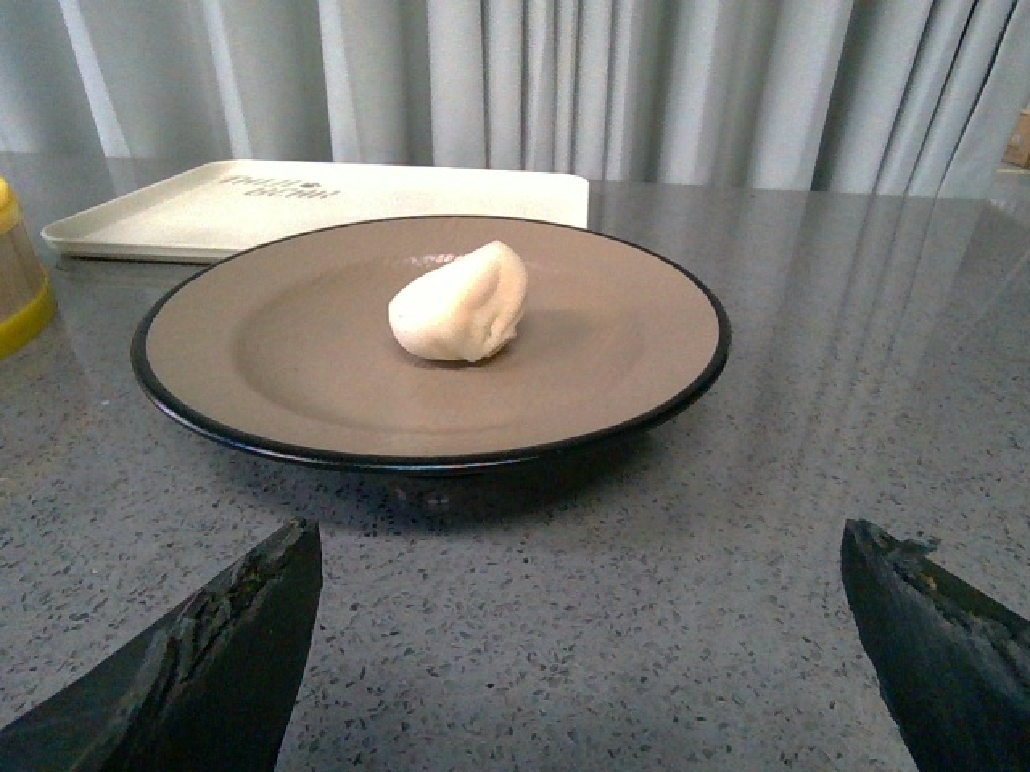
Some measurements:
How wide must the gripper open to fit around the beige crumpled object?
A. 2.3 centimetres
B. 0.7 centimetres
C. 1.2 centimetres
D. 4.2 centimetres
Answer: D
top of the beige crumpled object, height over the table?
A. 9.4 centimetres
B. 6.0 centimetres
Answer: B
